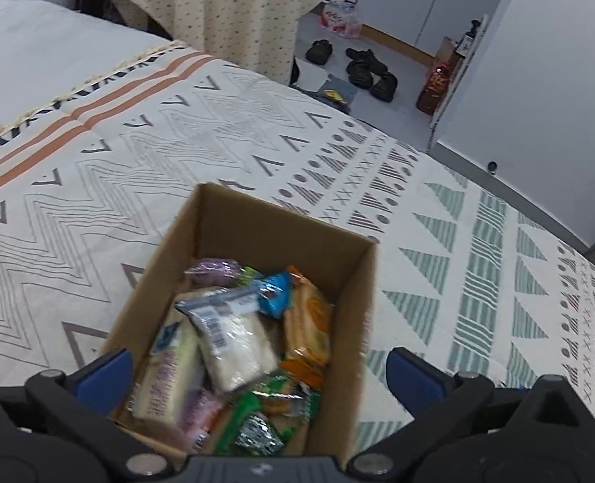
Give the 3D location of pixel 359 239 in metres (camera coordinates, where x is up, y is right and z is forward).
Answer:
(0.002, 0.050, 0.307)

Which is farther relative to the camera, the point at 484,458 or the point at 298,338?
the point at 298,338

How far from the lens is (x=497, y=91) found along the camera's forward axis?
4.252 ft

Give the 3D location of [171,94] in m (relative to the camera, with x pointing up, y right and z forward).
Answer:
(0.241, -0.198, 0.571)

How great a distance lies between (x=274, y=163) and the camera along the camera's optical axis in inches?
20.48

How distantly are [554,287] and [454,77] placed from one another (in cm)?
141.0

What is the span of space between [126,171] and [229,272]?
0.220 m

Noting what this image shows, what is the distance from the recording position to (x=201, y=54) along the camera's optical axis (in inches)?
26.33

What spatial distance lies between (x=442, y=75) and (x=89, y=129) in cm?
169.4

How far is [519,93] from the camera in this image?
1.251 m

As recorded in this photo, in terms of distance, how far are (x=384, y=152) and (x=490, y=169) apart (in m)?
1.110

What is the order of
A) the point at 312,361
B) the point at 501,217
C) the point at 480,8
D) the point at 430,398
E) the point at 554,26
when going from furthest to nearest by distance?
the point at 480,8 → the point at 554,26 → the point at 501,217 → the point at 312,361 → the point at 430,398

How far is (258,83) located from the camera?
0.649m

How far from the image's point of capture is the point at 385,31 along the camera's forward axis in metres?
2.369

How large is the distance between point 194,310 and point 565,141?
1.599 m

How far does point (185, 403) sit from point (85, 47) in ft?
2.322

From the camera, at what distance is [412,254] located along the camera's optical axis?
1.540ft

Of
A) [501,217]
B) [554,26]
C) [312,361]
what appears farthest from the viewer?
[554,26]

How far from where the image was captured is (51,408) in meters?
0.066

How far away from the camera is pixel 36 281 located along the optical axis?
0.983 ft

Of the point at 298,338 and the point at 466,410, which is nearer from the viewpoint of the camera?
the point at 466,410

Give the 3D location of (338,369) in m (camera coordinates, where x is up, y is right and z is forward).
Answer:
(-0.093, 0.031, 0.271)

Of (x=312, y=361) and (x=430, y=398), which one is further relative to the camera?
(x=312, y=361)
